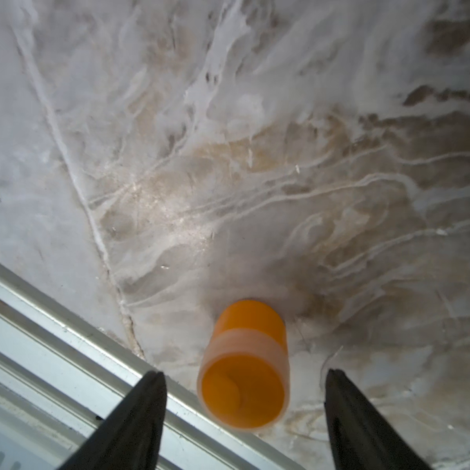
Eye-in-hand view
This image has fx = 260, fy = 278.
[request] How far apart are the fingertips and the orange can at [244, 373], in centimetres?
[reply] Around 0.8 centimetres to the orange can at [244, 373].
